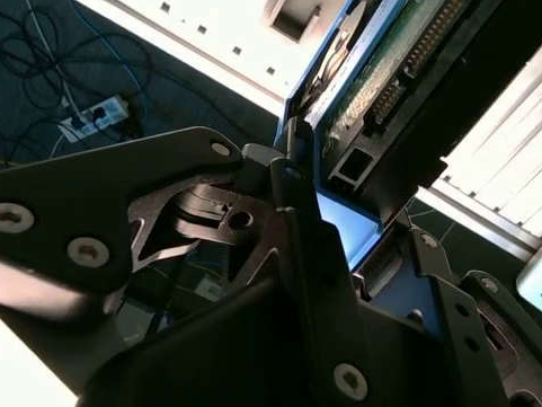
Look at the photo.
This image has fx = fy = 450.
Tell me if the disk at <418, 45> is nearer to the camera than 18 cm. Format: JSON
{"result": true}
Straight-line distance, the surface at <316, 334> to the disk at <418, 45>, in cm? Format: JSON
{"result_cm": 8.2}
Determine the additional camera distance of the surface at <363, 208> over the surface at <316, 334>. Give it in cm. Format: JSON
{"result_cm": 6.2}
Estimate the distance from the camera to the surface at <250, 28>. Give it in cm. Format: JSON
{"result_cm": 44.4}
When you look at this picture and think about how far things are from the camera, which would you say is nearer, the surface at <8, 354> or the surface at <259, 34>? Format: JSON
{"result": "surface at <8, 354>"}
I want to know how far the surface at <302, 257> is from the camera. Give it in cm. Format: JSON
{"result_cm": 8.7}
